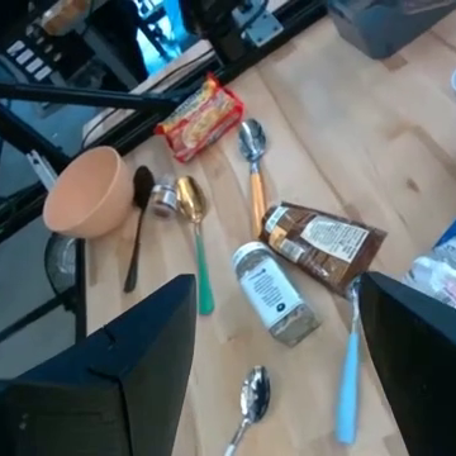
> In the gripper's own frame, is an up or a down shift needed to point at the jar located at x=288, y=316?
Down.
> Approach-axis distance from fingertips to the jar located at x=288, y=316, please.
Around 229 millimeters.
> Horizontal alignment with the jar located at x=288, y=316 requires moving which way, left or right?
Right.
